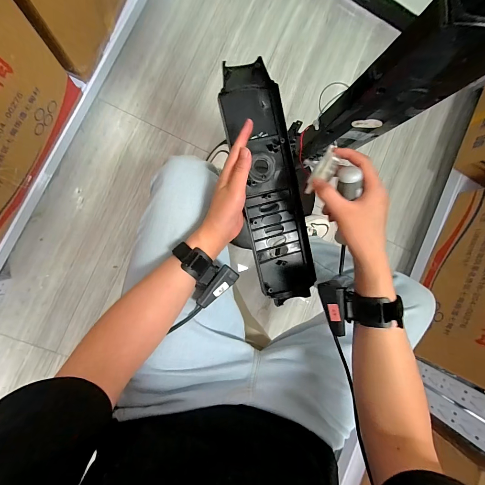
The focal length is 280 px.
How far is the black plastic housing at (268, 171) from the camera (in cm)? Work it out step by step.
Edges: (237, 66), (283, 304)
Physical size ≈ 38.6 cm
Size in the image = sqrt((283 - 237)^2 + (304 - 66)^2) = 242 px
Distance = focal length * physical size / size in the image = 280 * 38.6 / 242 = 44.7 cm
